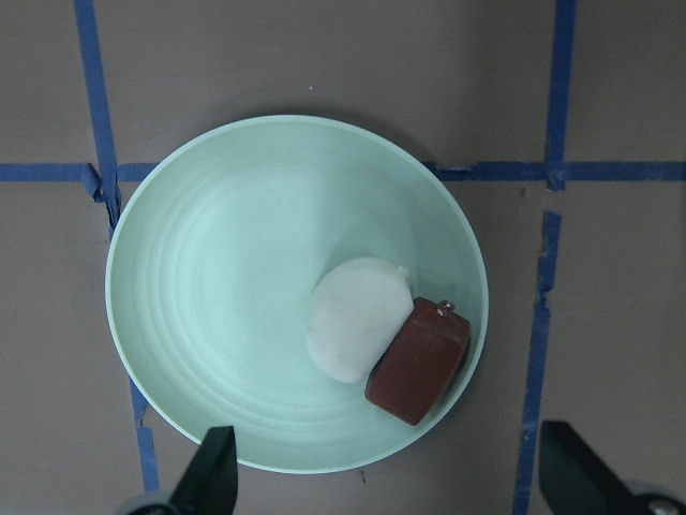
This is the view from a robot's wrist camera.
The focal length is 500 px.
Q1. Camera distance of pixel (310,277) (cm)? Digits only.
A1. 27.3

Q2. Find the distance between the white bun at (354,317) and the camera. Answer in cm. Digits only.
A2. 25.5

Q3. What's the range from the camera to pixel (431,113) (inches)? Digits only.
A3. 9.8

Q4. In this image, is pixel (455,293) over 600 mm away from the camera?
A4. no

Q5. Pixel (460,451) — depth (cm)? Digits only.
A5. 31.0

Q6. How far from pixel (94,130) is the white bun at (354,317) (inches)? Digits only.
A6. 6.4

